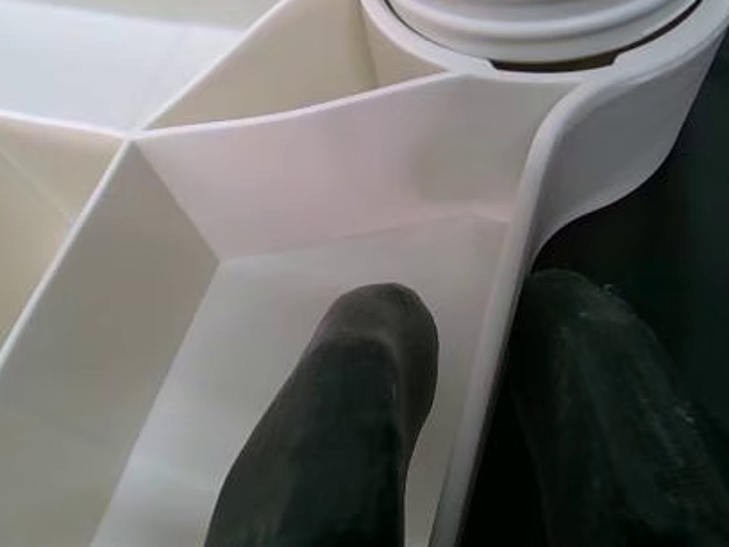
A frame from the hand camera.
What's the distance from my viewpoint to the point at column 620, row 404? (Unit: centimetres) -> 6.4 cm.
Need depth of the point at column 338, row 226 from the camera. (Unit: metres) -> 0.140 m.
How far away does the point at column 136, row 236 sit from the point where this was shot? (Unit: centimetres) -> 13.2 cm.
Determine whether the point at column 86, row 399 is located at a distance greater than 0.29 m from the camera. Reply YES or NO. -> NO.
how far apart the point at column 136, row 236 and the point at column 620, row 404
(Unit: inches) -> 3.7 in.
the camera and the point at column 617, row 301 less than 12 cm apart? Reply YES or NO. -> YES.
